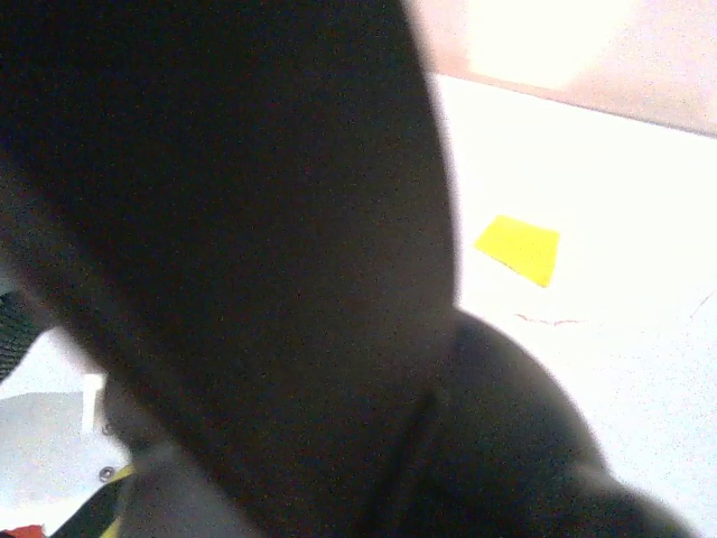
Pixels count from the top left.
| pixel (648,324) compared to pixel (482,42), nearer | pixel (648,324) |
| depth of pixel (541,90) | 433 mm |
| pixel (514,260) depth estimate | 339 mm |
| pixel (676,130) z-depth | 393 mm |
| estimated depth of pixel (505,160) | 391 mm |
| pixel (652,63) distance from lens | 373 mm |
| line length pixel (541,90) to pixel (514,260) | 205 mm |
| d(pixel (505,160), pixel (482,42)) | 128 mm |
